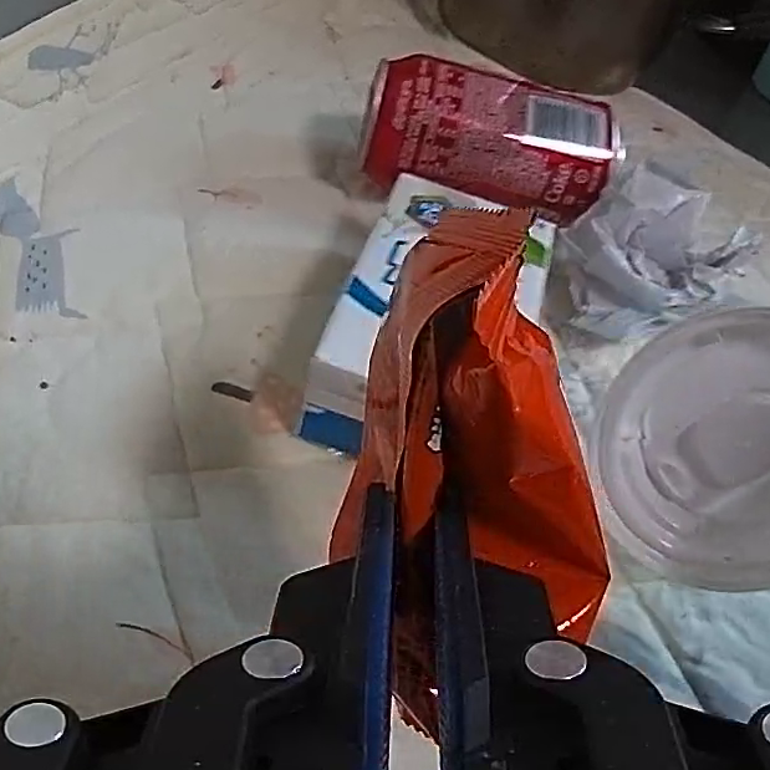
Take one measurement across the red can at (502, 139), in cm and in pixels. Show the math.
True size ≈ 10.9 cm
Edges: (367, 114), (617, 161)
Size in the image = √((617 − 367)² + (161 − 114)²) = 254 px
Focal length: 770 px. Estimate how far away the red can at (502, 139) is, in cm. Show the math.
Depth = focal length × true size ÷ size in the image = 770 × 10.9 ÷ 254 = 33.0 cm
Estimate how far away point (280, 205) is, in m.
0.334
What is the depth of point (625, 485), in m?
0.218
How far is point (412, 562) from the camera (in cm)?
10.8
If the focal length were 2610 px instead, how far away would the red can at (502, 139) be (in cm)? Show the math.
Depth = focal length × true size ÷ size in the image = 2610 × 10.9 ÷ 254 = 112.0 cm
